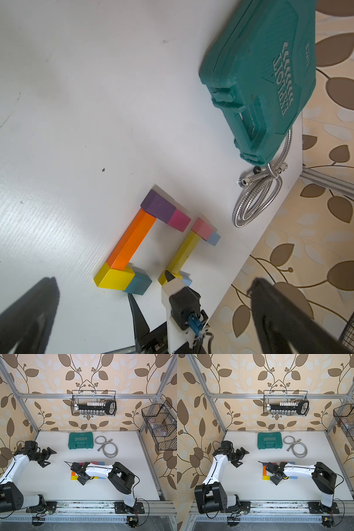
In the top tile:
[request] Could you tell me how far to the left or right the orange block located at 132,240 is from the fingers? (Unit: cm) Positive means right.
[reply] -3.2
[request] With 42 cm more along my pointing direction, would I still be short of the light blue block located at 214,239?
[reply] No.
[request] how far away is the magenta block located at 179,221 from the camera in this shot
(Unit: cm)
[reply] 33.9
[request] Please say if the light blue block located at 214,239 is on the left or right of the tool.
[reply] right
[request] What lateral correction lines the TCP up with the magenta block located at 179,221? (Unit: cm) Positive means right.
[reply] +4.3
[request] What is the Euclidean distance from the gripper fingertips to the purple block located at 158,206? (Unit: cm)
[reply] 19.5
